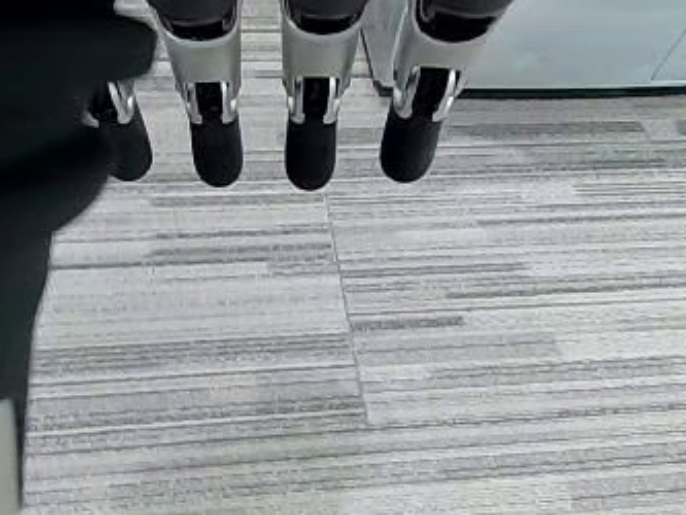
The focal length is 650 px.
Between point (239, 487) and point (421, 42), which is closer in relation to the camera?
point (421, 42)

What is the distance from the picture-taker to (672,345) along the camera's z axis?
742mm

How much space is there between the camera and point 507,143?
0.893 meters

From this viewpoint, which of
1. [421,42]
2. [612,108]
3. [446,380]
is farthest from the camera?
[612,108]

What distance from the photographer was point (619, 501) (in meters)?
0.622

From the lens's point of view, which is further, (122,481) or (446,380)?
(446,380)

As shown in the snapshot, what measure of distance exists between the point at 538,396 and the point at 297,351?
0.246m

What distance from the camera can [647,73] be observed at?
984 mm

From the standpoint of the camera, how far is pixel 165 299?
2.188ft

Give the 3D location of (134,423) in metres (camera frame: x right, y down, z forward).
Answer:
(-0.197, 0.157, 0.583)

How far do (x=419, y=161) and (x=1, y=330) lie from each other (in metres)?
0.128

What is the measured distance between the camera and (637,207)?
2.822ft

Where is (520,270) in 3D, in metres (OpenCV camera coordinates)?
(0.198, 0.018, 0.770)

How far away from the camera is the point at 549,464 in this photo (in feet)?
2.073

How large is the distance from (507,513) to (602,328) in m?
0.246

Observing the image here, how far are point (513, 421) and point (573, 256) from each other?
0.235 metres

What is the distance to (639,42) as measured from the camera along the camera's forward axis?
36.80 inches
